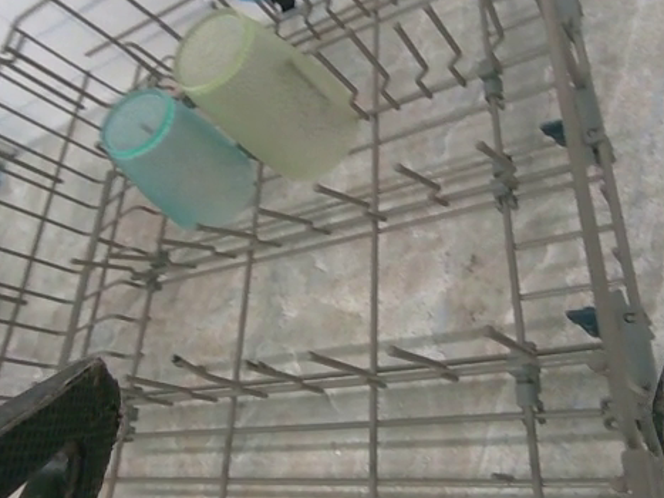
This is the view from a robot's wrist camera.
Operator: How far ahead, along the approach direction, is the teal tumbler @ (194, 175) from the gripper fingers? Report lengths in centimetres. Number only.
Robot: 27.6
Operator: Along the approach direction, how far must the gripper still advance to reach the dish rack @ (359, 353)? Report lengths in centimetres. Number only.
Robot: 21.3
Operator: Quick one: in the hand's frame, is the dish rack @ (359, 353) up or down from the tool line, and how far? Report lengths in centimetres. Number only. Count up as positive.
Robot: -19.0
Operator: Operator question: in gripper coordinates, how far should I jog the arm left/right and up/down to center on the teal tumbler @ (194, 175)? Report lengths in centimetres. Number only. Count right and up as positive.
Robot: -12.8, -9.0
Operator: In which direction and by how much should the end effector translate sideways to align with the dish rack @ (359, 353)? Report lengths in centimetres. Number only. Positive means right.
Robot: -1.4
